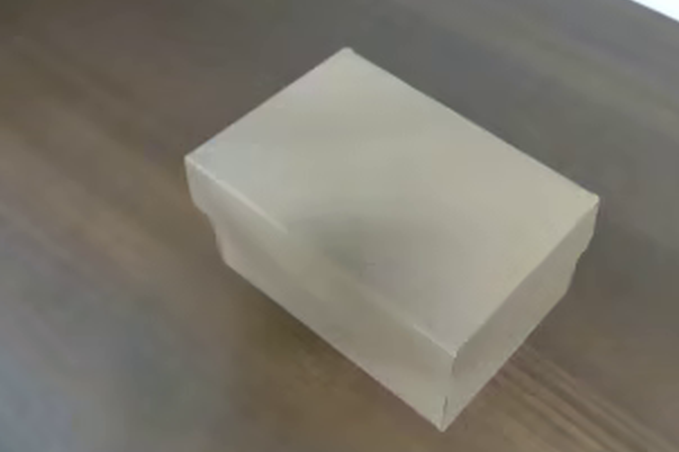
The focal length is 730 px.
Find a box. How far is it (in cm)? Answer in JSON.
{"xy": [394, 221], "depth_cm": 39.5}
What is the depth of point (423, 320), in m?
0.362
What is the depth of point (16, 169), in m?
0.538
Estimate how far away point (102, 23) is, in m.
0.636
